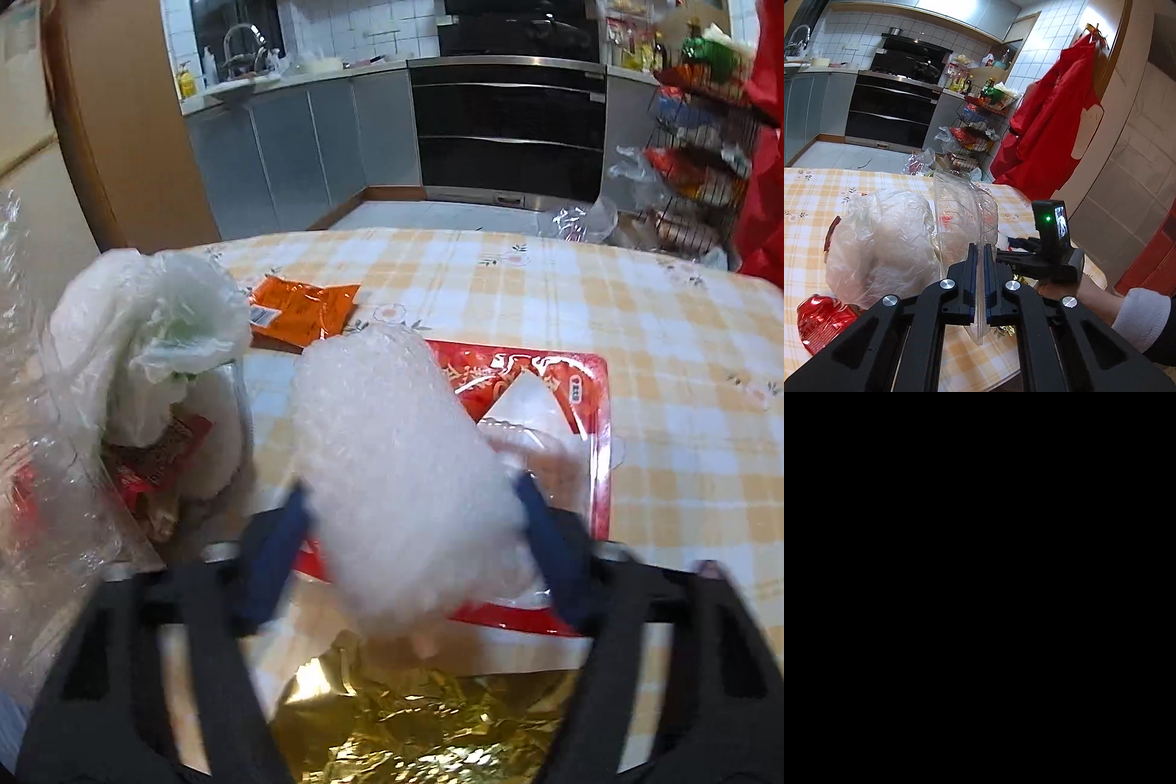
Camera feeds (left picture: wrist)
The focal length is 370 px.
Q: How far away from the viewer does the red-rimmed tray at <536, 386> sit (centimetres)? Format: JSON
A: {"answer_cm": 17.3}
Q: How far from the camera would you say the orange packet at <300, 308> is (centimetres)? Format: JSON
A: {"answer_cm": 31.5}
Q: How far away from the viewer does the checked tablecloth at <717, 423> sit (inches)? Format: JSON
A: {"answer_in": 7.1}
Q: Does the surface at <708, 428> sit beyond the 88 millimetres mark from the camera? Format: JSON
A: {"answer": true}
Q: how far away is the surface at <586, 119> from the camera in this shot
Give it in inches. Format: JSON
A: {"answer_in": 44.2}
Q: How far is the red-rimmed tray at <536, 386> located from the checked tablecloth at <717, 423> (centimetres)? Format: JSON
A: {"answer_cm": 15.2}
